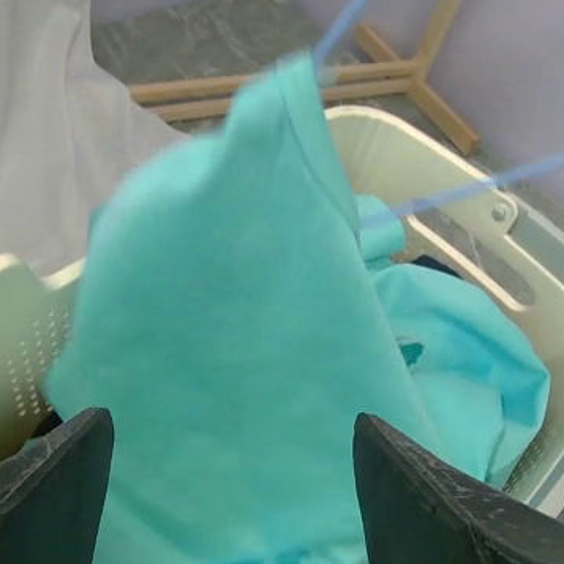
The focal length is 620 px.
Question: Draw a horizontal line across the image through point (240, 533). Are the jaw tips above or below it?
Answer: above

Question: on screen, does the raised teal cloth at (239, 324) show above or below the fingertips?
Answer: above

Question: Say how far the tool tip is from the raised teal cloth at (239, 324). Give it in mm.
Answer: 139 millimeters

